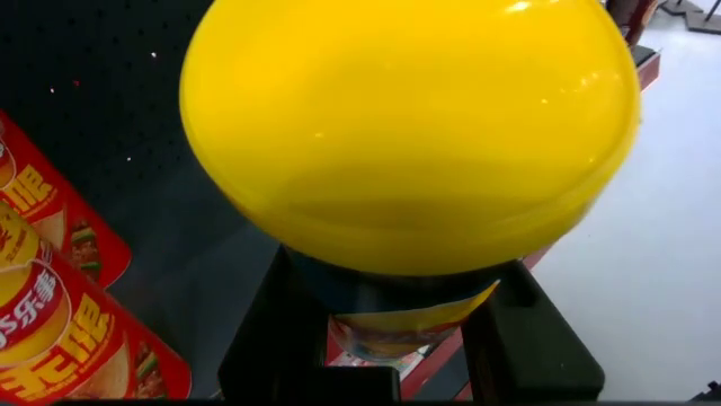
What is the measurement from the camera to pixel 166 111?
0.438 m

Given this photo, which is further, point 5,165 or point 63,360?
point 5,165

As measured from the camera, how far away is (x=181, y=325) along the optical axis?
0.327 metres

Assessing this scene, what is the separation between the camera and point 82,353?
0.181 meters

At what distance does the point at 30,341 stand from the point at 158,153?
34.4cm

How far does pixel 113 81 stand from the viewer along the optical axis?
39.1cm

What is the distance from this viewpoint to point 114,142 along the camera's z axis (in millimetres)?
419

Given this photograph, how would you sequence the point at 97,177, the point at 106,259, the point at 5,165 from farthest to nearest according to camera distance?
1. the point at 97,177
2. the point at 106,259
3. the point at 5,165

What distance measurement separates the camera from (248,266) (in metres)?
0.366

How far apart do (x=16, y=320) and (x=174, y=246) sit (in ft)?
0.821

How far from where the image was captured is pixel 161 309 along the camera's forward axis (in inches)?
13.37

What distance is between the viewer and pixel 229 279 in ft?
1.171

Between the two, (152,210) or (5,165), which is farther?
(152,210)

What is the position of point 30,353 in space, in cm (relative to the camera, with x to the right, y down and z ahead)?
(-14.3, 6.2, 15.8)

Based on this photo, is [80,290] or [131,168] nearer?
[80,290]

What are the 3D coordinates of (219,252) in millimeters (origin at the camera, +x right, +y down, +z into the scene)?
(-147, 43, 381)

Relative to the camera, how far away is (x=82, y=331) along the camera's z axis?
0.180m

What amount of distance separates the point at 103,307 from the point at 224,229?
20.8 centimetres

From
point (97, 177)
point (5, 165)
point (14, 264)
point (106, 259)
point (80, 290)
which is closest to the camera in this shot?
point (14, 264)

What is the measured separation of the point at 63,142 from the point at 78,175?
1.57 inches

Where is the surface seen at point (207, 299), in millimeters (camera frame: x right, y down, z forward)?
(-143, 84, 344)

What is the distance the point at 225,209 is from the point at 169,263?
0.084m

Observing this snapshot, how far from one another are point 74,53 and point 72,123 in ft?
0.236
